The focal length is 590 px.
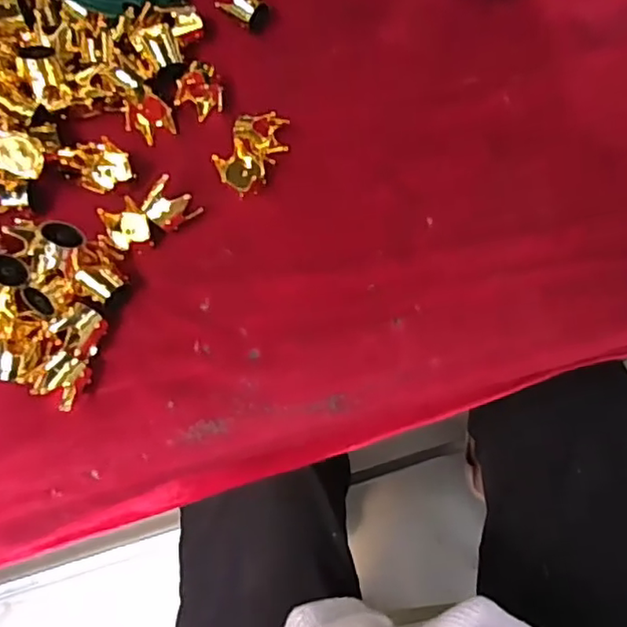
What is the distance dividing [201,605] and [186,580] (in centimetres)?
2.4

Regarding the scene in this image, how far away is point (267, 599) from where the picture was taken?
37.6 cm

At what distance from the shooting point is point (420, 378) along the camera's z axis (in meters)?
0.330

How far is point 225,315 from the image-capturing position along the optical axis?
355 mm

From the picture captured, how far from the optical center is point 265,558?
0.383m

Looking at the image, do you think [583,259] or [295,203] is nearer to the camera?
[583,259]

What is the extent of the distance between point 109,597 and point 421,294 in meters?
1.014

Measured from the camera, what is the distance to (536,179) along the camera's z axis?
0.345 metres

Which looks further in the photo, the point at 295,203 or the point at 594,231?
the point at 295,203

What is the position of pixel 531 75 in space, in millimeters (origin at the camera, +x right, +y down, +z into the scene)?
(141, -152, 370)

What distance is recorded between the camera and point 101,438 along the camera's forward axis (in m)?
0.340

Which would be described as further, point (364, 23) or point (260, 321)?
point (364, 23)

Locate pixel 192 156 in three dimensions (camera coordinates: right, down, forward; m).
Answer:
(-0.072, -0.097, 0.393)

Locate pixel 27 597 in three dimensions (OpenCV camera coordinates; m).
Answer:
(-0.481, 0.492, 1.071)

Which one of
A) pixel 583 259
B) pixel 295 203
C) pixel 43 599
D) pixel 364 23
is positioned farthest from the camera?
pixel 43 599

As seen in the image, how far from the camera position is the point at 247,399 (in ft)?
1.097

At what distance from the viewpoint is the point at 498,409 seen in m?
0.412

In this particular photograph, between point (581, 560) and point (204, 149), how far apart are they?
14.35 inches

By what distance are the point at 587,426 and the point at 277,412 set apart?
220 millimetres

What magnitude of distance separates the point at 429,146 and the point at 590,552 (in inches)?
11.32

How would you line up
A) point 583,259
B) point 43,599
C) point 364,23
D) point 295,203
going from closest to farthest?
point 583,259 → point 295,203 → point 364,23 → point 43,599

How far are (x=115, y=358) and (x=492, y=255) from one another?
22.3 centimetres

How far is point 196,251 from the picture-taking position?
367 millimetres
